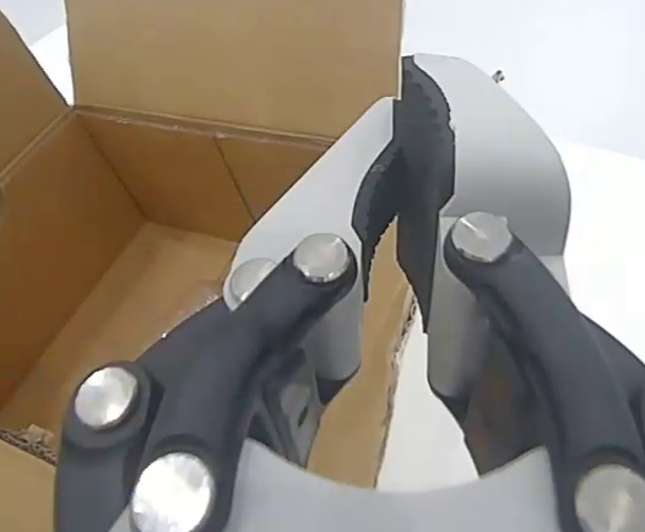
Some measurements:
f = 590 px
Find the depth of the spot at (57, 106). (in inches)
20.1 in

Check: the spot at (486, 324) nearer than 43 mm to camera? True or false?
false

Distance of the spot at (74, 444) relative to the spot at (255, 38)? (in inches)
15.0 in

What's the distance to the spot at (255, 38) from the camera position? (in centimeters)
41.2 cm

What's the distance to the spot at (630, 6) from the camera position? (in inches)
60.6 in

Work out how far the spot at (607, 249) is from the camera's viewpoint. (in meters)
0.495 m

